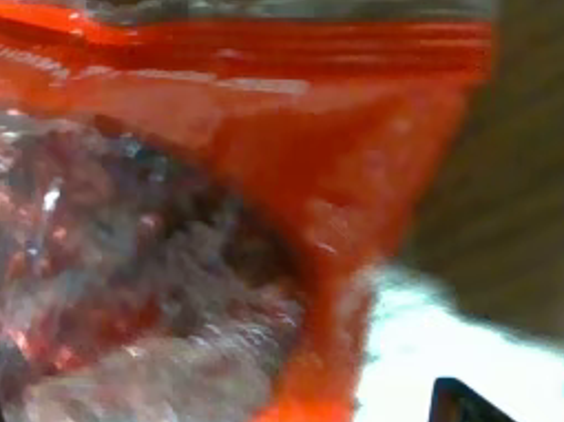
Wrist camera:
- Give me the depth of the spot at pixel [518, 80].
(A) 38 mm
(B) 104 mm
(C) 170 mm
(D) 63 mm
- B
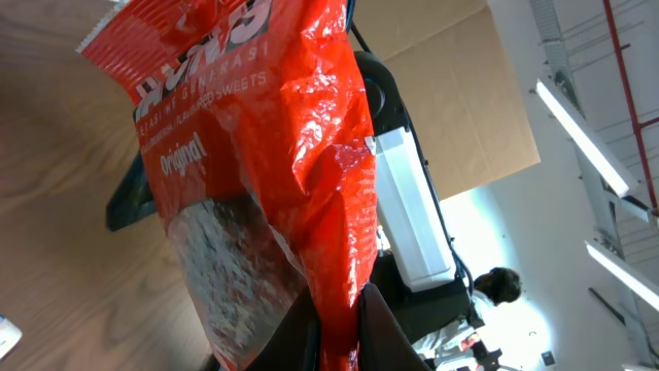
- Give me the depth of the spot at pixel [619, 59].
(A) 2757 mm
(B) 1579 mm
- A
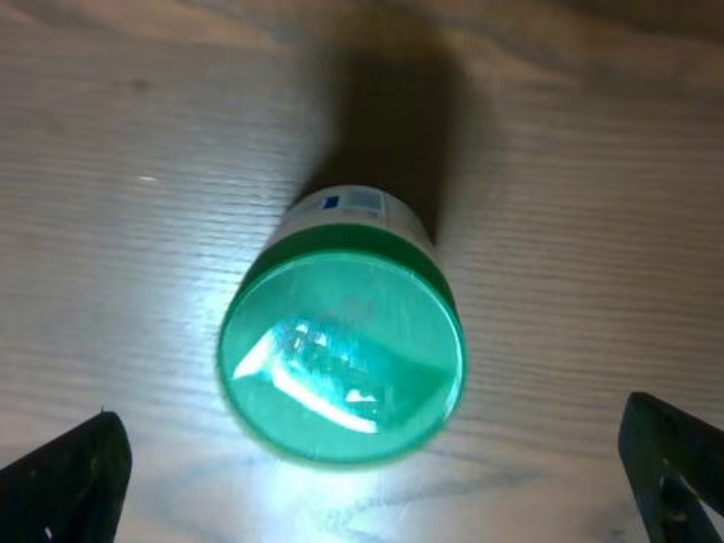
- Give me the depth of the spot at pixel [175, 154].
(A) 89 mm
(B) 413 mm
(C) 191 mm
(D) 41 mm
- C
